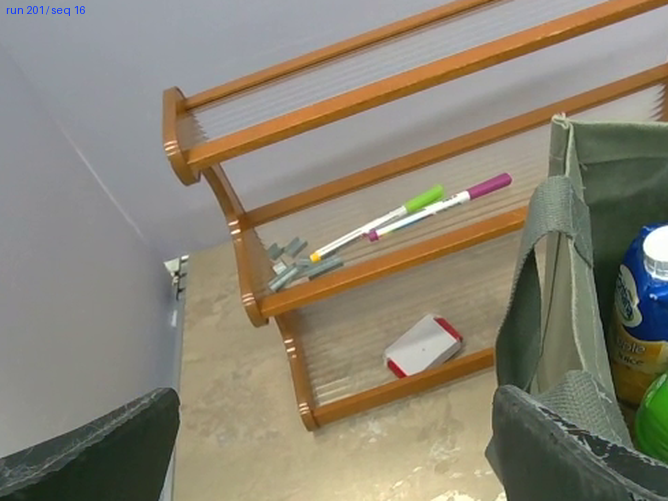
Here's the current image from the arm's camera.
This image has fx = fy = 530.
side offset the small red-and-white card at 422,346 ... right by 2.9 inches
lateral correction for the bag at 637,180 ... right
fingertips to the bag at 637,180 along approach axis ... 7.3 inches
